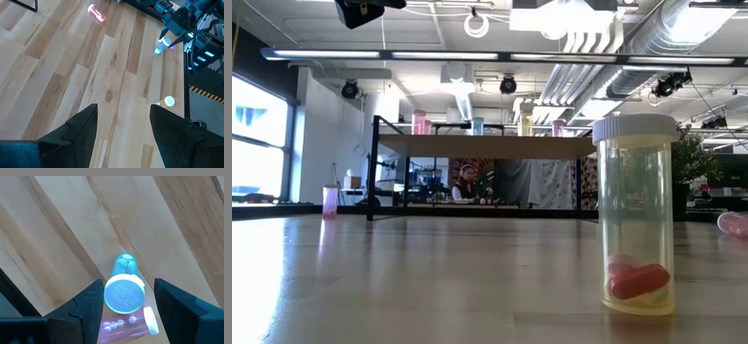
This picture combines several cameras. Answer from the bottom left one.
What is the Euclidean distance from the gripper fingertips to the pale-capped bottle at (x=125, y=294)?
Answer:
Looks like 1.2 cm.
